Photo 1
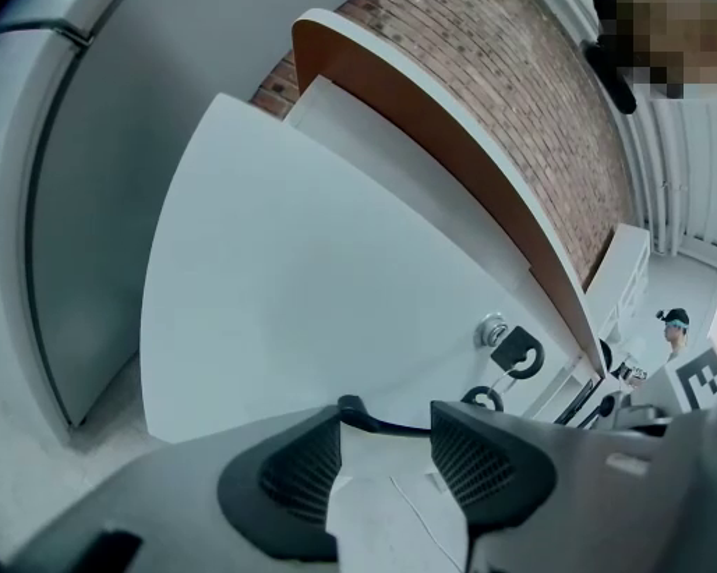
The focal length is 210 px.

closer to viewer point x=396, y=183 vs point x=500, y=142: point x=396, y=183
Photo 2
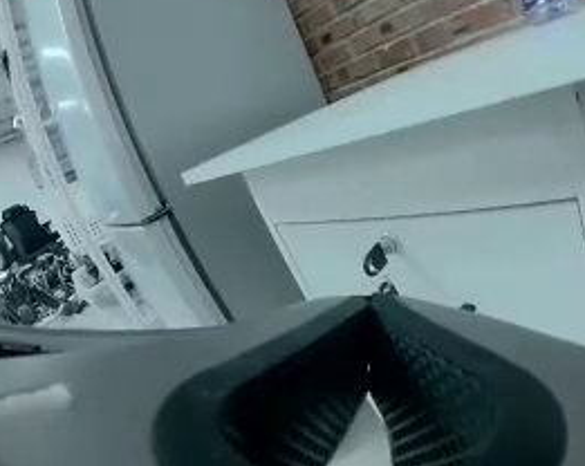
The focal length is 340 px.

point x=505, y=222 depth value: 0.19 metres
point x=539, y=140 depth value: 0.14 metres
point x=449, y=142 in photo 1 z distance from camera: 0.13 metres
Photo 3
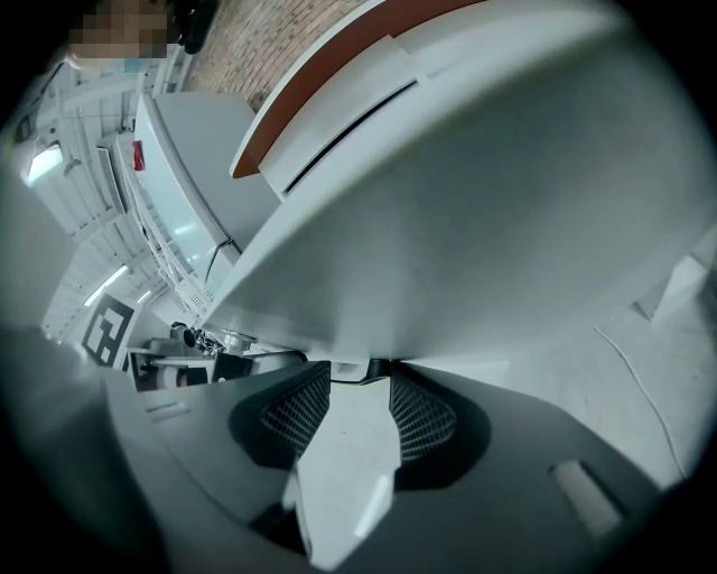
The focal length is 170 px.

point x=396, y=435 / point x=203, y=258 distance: 0.87 metres
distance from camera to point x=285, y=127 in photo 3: 0.21 metres
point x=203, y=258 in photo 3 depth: 0.51 metres
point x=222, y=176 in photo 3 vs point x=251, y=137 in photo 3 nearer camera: point x=251, y=137 in photo 3
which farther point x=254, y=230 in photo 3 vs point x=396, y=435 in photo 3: point x=254, y=230 in photo 3
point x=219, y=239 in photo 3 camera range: 0.42 metres
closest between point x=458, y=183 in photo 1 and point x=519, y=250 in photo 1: point x=458, y=183 in photo 1
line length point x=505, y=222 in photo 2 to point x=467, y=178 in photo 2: 0.04 metres
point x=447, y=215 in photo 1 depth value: 0.19 metres
